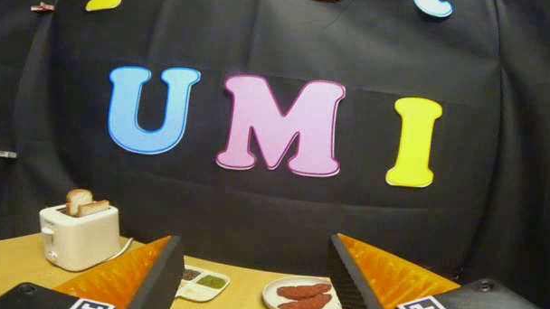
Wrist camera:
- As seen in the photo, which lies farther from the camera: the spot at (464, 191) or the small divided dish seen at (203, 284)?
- The spot at (464, 191) is deeper.
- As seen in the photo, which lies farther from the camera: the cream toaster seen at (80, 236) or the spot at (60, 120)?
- The spot at (60, 120) is deeper.
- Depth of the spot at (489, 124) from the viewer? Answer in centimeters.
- The spot at (489, 124) sits about 72.5 centimeters away.
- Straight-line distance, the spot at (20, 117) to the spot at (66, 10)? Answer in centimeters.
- About 56.5 centimeters.
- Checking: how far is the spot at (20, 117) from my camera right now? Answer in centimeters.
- Roughly 86.2 centimeters from the viewpoint.
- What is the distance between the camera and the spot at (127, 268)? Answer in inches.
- About 4.0 inches from the camera.
